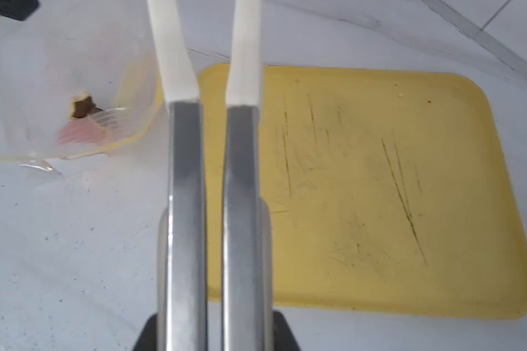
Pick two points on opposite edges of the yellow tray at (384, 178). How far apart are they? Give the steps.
Physical size ≈ 22.9 cm
Opposite edges: (394, 311), (404, 72)
Size in pixels = √((404 − 394)² + (311 − 72)²) = 239 px
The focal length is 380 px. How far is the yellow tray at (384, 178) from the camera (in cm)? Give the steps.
Distance = focal length × physical size / size in pixels = 380 × 22.9 / 239 = 36.4 cm
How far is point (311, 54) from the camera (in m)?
0.429
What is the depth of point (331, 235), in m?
0.344
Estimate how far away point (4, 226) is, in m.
0.344
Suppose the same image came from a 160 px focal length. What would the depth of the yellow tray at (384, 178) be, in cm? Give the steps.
Distance = focal length × physical size / size in pixels = 160 × 22.9 / 239 = 15.3 cm
